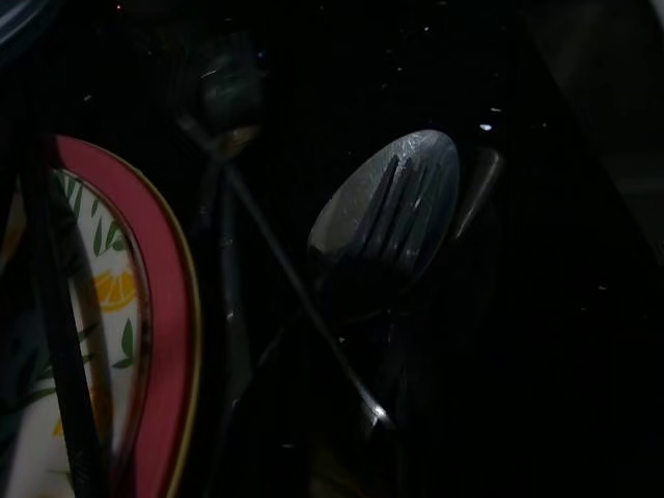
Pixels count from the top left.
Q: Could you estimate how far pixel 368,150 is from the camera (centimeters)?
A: 18.0
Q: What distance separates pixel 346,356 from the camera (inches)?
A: 4.1
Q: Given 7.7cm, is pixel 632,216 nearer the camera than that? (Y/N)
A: N
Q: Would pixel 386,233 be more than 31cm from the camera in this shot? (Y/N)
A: N
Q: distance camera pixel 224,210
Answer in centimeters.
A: 14.6
